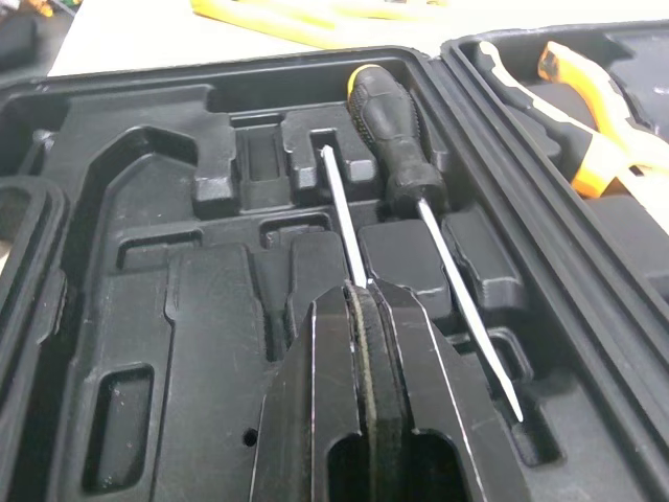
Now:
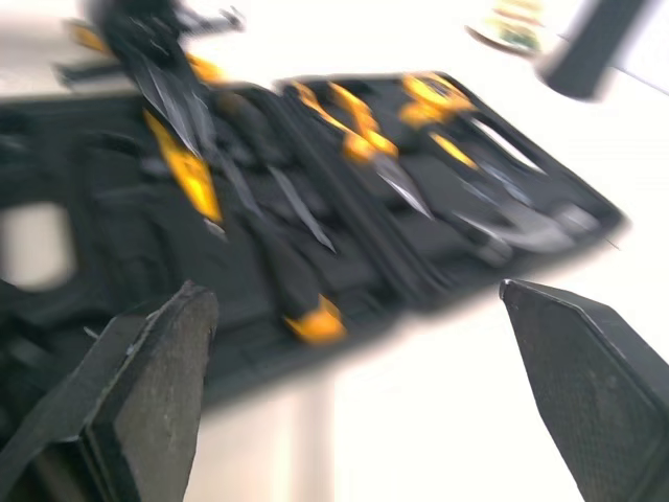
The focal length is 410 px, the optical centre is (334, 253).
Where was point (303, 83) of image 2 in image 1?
[493, 43]
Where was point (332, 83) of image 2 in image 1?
[550, 42]
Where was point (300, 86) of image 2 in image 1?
[487, 48]
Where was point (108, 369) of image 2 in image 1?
on the gripper
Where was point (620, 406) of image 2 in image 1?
on the gripper
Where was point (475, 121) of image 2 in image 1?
out of view
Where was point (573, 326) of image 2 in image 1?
on the gripper
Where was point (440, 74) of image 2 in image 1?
out of view
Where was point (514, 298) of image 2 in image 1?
on the gripper
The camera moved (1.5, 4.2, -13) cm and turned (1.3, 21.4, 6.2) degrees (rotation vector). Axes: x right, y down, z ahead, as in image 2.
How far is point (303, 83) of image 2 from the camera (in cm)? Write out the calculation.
In image 1: (493, 43)
Lens distortion: small
With the camera's turn undone = (493, 43) rotated by (-1.3, -21.4, -6.2) degrees = (311, 60)
Shift in y = 60 - 83 = -23 px
Pixels from centre = 60 - 253 = -193 px
Depth = (focal length × move down - pixels from centre × move ahead) / shift = (410 × 4.2 - (-193) × (-13)) / (-23) = (1722 - 2509) / (-23) = -787 / (-23) = 34.2 cm
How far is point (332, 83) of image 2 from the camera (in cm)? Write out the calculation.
In image 1: (550, 42)
Lens distortion: small
With the camera's turn undone = (550, 42) rotated by (-1.3, -21.4, -6.2) degrees = (359, 62)
Shift in x = 359 - 332 = 27 px
Pixels from centre = 359 - 334 = 25 px
Depth = (focal length × move right - pixels from centre × move ahead) / shift = (410 × 1.5 - 25 × (-13)) / 27 = (615 - (-325)) / 27 = 940 / 27 = 34.8 cm
